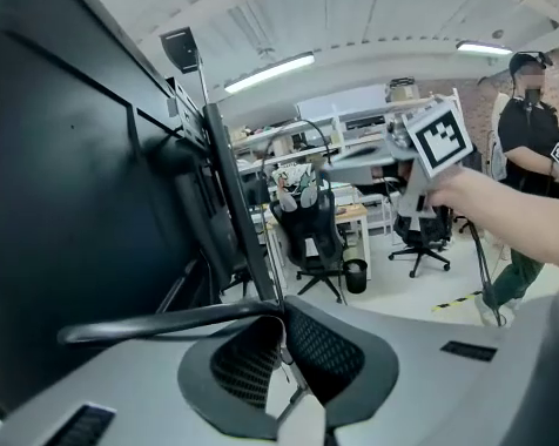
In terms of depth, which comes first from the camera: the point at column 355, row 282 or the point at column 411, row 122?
point at column 411, row 122
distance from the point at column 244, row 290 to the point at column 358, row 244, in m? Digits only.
1.55
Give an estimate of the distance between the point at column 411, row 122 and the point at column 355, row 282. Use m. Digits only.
1.64
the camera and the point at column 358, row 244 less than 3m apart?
yes
